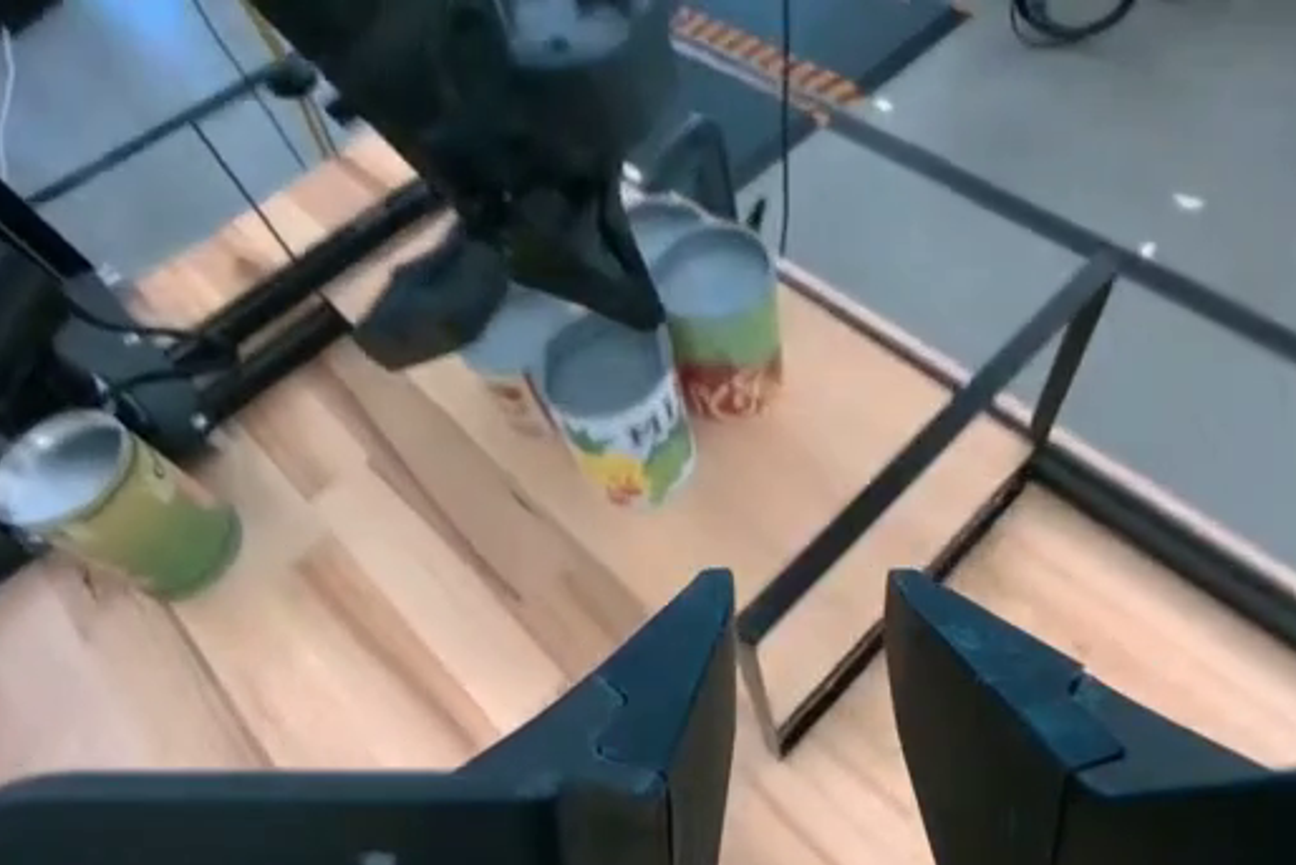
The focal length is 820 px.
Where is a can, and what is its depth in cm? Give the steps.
Location: (89, 493)
Opposite edges: (89, 564), (145, 445)
Apparent size = √((145 - 89)² + (564 - 445)²) = 132 px
True size ≈ 6.8 cm
Depth = focal length × true size / apparent size = 820 × 6.8 / 132 = 42.2 cm
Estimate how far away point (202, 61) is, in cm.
235.7
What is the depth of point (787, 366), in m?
0.466
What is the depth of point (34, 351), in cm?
45.4
